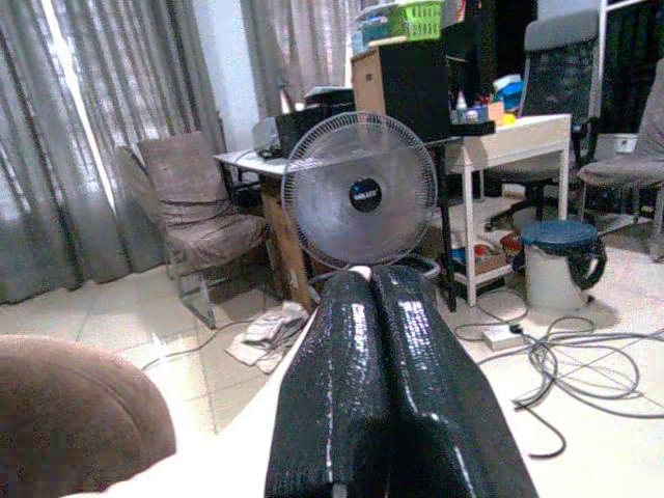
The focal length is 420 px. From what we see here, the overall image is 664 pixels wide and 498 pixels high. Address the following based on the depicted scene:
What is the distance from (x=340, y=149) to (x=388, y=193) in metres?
0.18

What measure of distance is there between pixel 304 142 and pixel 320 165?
0.07 m

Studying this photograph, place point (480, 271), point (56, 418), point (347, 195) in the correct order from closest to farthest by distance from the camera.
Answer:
point (56, 418)
point (347, 195)
point (480, 271)

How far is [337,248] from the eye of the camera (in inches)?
47.41

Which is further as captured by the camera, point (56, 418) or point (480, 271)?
point (480, 271)

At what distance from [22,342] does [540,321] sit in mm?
1480

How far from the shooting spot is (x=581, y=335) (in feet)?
4.53

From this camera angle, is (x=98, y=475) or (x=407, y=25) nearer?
(x=98, y=475)

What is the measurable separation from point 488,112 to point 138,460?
151.1 centimetres

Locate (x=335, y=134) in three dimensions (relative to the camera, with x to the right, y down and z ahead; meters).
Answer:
(0.005, -0.315, 1.175)

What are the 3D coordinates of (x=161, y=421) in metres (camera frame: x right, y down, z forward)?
(-0.268, 0.270, 0.658)

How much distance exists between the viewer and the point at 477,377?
0.07 metres

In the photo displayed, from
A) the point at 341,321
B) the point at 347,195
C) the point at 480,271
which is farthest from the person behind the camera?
the point at 480,271

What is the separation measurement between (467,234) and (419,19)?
29.54 inches

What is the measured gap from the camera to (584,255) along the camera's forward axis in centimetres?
140.5

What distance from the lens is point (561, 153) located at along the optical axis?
5.434 ft

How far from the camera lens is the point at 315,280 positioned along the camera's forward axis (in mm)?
1329

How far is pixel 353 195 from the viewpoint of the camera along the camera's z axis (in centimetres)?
115.1

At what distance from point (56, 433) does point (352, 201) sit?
812 mm

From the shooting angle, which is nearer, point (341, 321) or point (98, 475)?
point (341, 321)

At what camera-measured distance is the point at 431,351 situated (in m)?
0.07

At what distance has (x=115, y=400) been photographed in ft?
2.00

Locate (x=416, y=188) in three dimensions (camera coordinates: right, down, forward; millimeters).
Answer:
(239, -172, 1222)
